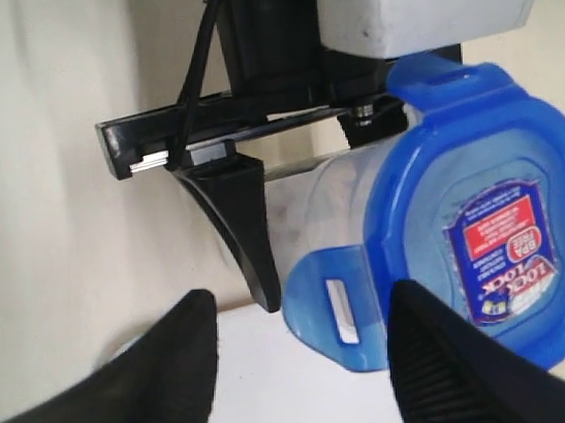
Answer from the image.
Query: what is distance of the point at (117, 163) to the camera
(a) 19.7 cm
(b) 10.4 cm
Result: a
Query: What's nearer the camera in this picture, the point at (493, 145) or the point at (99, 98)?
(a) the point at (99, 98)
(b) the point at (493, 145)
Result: b
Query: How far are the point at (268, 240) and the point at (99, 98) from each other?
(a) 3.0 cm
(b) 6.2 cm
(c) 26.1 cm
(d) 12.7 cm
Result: d
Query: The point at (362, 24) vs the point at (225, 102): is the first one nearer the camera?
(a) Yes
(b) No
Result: a
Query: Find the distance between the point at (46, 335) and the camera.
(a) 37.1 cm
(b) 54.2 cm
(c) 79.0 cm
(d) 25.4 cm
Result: d
